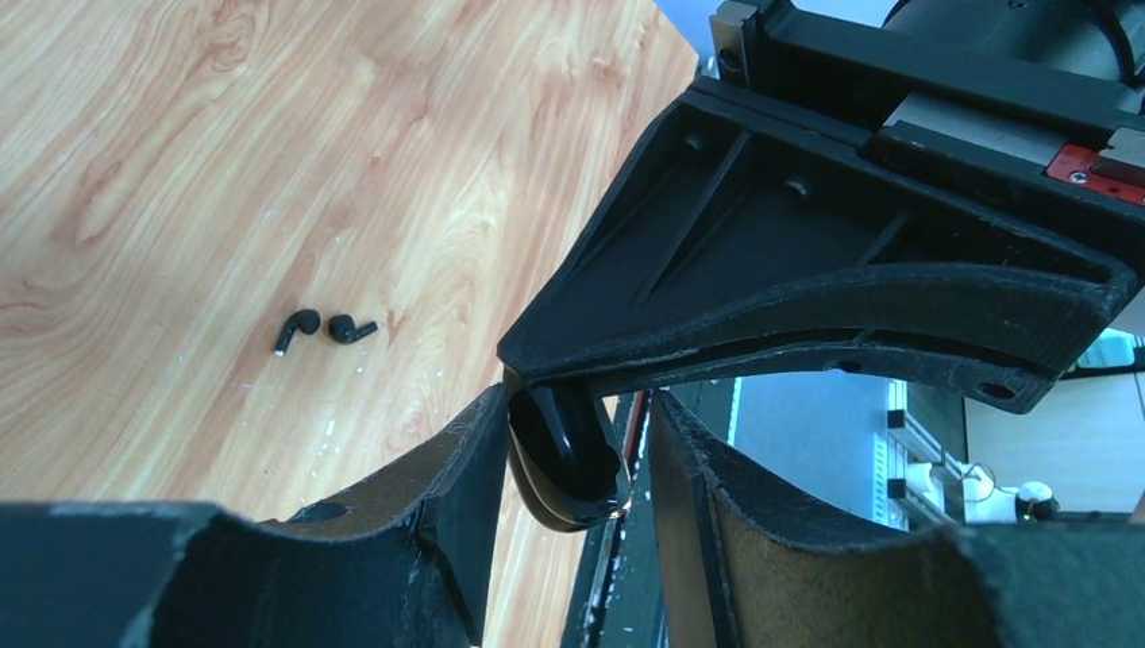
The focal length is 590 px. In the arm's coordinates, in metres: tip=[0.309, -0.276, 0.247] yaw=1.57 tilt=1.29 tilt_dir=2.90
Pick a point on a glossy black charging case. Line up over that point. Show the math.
Glossy black charging case: pixel (567, 461)
Spot straight below the gripper: (305, 457)
Gap right in the picture ~ 0.000 m
Gap up in the picture ~ -0.016 m
Picture right, in the arm's axes = (cos(yaw), sin(yaw)) = (cos(1.57), sin(1.57)) = (0.001, 1.000)
Picture up, in the arm's axes = (-sin(yaw), cos(yaw)) = (-1.000, 0.001)
Move = gap right * picture right + gap up * picture up = 0.000 * (0.001, 1.000) + (-0.016) * (-1.000, 0.001) = (0.016, 0.000) m
New position = tip + move = (0.309, -0.276) + (0.016, 0.000) = (0.325, -0.276) m
Distance to move = sqrt(0.016**2 + 0.000**2) = 0.016 m
Lined up to begin with (within 0.02 m)? 0.016 < 0.02, so yes
